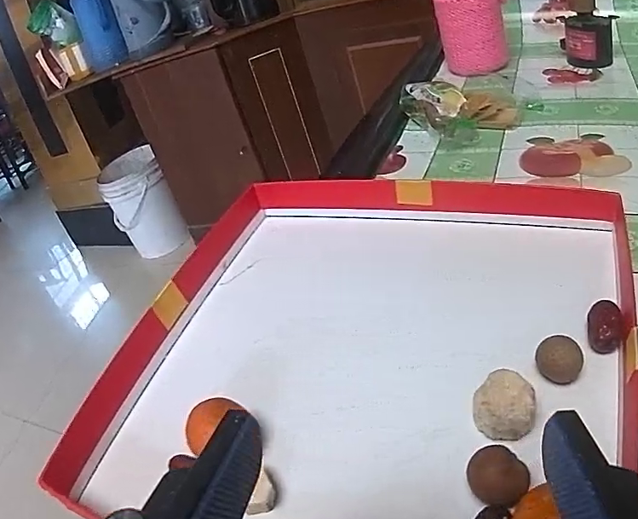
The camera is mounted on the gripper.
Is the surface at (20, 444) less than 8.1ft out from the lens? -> yep
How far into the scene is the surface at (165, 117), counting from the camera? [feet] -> 5ft
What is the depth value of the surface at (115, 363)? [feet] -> 1ft
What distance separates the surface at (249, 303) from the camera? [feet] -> 1ft
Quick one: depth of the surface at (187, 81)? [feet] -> 5ft
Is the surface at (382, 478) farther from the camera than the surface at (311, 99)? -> nope
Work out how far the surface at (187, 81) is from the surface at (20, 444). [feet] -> 4ft
